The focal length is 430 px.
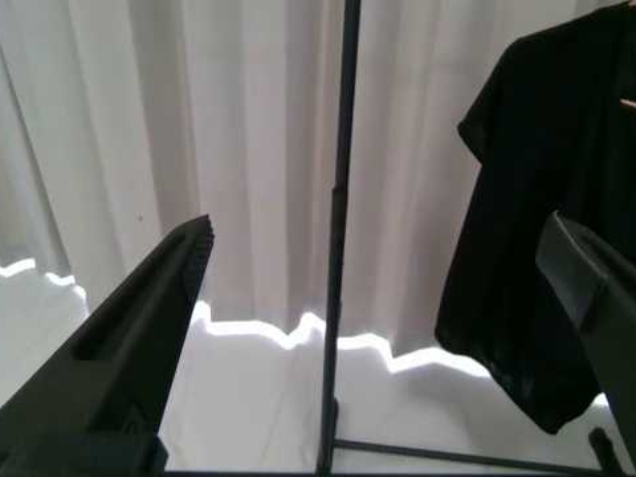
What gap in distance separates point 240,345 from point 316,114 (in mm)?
741

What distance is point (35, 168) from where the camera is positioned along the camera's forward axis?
141.3 centimetres

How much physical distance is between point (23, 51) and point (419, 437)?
4.761 ft

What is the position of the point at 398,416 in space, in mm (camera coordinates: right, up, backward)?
(220, -489, -1163)

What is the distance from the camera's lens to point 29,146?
54.00 inches

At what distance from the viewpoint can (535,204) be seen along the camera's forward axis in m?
0.674

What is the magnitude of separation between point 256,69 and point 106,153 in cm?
52.3

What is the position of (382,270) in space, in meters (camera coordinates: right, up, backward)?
(0.196, -0.101, -1.307)

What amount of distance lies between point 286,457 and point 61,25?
3.899 ft

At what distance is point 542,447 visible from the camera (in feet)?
3.587

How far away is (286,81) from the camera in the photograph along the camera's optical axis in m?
0.991

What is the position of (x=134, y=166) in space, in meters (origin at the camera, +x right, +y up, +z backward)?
(-0.511, 0.201, -1.230)

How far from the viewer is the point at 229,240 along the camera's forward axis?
131.4cm

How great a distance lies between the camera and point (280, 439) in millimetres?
1104

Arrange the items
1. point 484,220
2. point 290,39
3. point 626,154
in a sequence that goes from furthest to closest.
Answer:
point 290,39
point 484,220
point 626,154

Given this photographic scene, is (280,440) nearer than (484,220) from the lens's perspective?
No

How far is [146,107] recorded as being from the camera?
1122 millimetres

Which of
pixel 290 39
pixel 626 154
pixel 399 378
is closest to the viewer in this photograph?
pixel 626 154

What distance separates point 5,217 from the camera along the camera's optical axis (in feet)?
5.264

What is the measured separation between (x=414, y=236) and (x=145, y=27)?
0.860 m

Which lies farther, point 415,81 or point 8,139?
point 8,139

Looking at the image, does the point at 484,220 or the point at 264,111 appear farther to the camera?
the point at 264,111

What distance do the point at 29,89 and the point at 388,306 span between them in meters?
1.220
